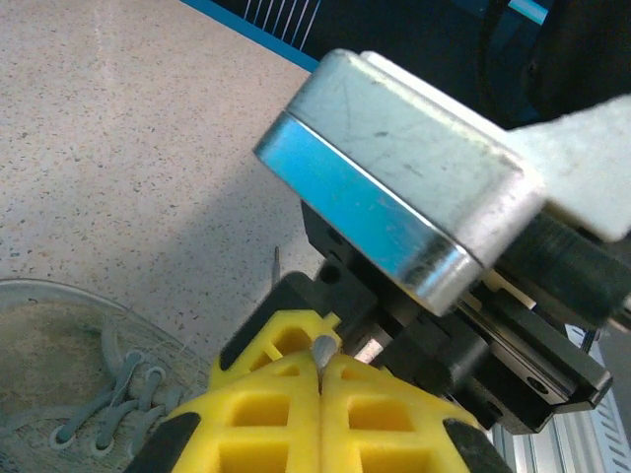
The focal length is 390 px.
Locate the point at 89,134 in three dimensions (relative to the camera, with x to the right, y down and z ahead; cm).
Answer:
(-19.9, -8.9, 33.5)

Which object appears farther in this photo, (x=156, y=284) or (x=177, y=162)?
(x=177, y=162)

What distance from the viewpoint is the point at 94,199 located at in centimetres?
29.3

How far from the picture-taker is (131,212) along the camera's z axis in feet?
0.980

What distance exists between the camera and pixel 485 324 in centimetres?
11.2

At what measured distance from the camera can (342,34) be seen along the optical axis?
643mm

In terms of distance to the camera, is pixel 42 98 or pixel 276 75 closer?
pixel 42 98

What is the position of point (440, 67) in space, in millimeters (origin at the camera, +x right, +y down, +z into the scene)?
(206, -279, 631)

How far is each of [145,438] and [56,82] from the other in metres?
0.356

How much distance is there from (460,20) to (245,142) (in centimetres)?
41.1

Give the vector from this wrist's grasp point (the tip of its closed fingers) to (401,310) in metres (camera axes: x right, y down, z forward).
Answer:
(0.024, -0.012, 0.021)

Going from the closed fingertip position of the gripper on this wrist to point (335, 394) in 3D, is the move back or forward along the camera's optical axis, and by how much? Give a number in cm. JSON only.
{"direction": "back", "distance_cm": 2.2}

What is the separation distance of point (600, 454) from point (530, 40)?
1.796 ft

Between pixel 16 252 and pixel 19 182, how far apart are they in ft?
0.210

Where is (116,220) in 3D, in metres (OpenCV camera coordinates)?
(-0.150, -0.012, 0.289)

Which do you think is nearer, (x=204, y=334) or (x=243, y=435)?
(x=243, y=435)

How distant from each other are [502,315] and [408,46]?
62.3 centimetres

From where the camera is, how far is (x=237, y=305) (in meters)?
0.283

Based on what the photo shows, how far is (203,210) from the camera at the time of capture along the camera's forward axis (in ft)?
1.084

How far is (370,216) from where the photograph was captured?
2.23 inches

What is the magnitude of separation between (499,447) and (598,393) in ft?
0.797

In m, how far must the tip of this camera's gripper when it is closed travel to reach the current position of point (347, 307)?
0.025

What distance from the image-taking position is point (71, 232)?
26.8 cm

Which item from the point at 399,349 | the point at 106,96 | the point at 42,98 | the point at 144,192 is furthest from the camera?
the point at 106,96

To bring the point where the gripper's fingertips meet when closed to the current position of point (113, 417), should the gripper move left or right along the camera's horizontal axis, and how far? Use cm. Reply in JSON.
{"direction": "left", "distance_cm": 8.4}

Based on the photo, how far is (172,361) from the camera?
0.185 m

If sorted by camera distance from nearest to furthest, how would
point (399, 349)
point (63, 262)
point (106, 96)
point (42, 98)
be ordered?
1. point (399, 349)
2. point (63, 262)
3. point (42, 98)
4. point (106, 96)
